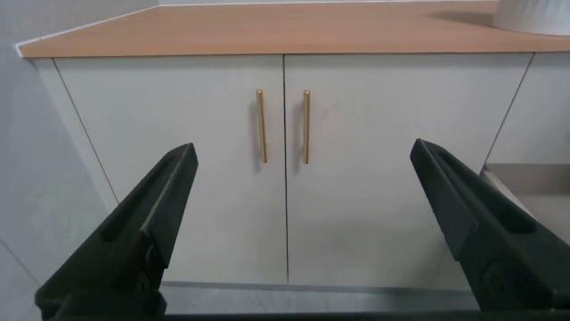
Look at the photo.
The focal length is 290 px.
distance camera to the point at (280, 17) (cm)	64.2
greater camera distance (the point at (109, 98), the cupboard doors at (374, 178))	cupboard doors at (374, 178)
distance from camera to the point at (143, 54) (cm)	44.9
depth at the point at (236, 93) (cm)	48.5
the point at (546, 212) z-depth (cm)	61.4
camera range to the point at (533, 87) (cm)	46.2
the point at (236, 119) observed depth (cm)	51.4
